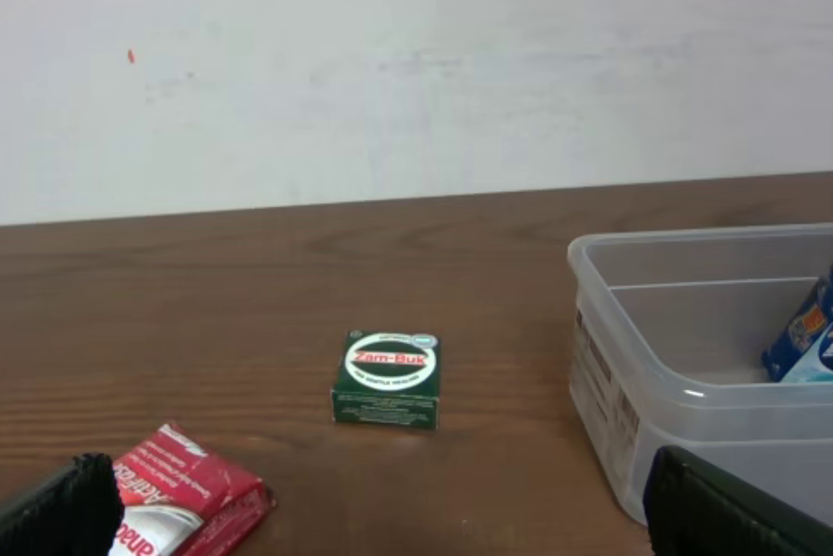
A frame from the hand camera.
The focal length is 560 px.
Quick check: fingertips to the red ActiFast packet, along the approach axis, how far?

0.11 m.

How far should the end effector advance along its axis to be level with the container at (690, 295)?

0.22 m.

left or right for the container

Right.

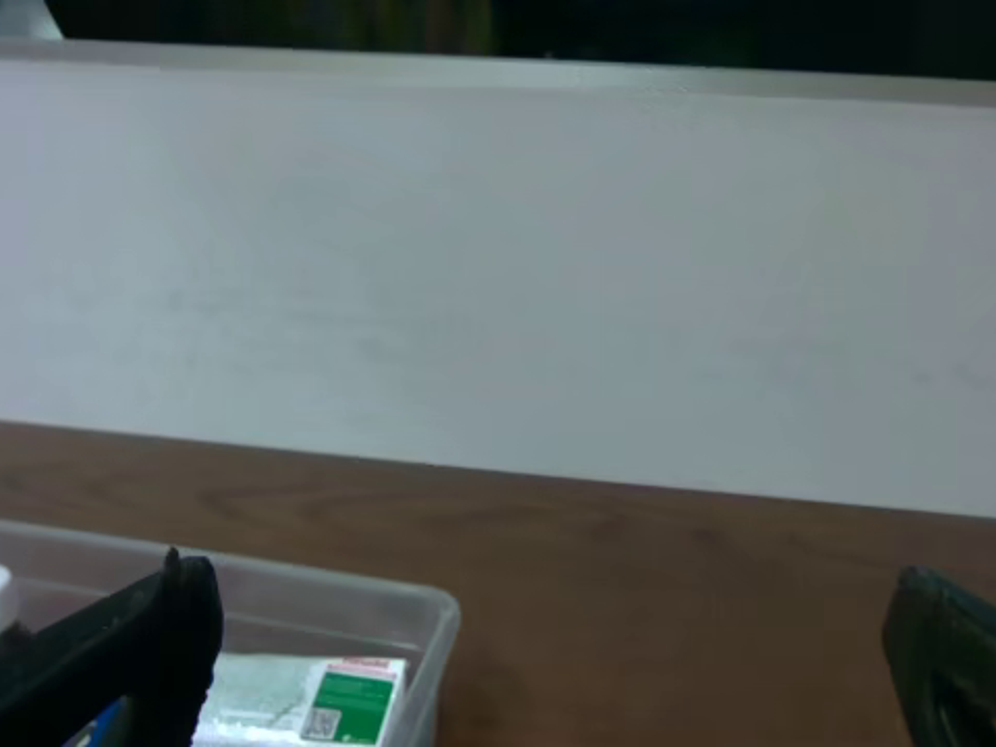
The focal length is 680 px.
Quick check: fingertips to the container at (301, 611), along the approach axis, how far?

0.18 m.

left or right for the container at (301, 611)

Left.

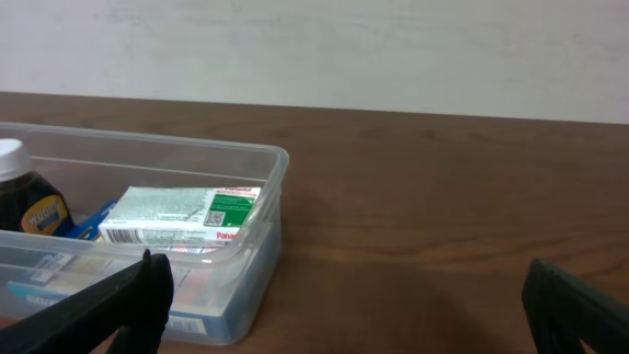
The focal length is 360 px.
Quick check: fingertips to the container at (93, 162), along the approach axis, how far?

0.22 m.

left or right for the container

Left.

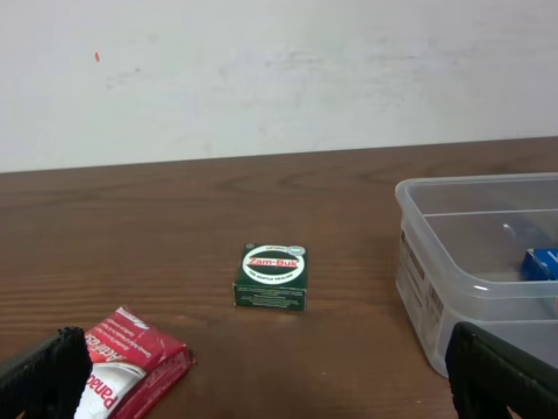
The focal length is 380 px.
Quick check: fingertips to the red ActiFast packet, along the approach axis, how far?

0.11 m.

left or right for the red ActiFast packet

Left.

